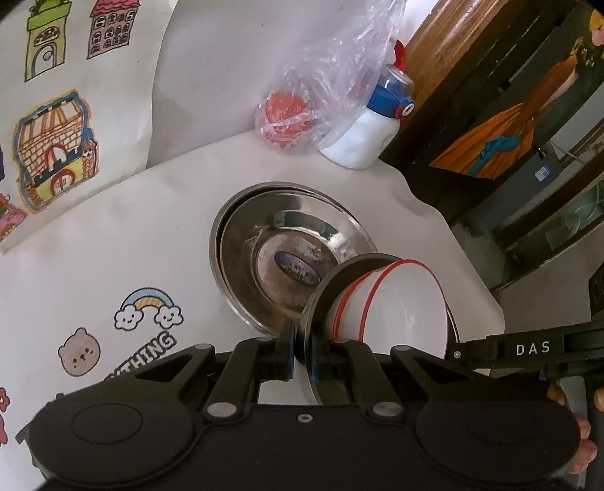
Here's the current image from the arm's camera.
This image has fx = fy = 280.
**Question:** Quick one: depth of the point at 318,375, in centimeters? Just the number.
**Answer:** 10.0

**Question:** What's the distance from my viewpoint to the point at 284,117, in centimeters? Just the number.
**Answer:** 30.4

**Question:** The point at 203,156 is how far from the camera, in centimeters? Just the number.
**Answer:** 29.9

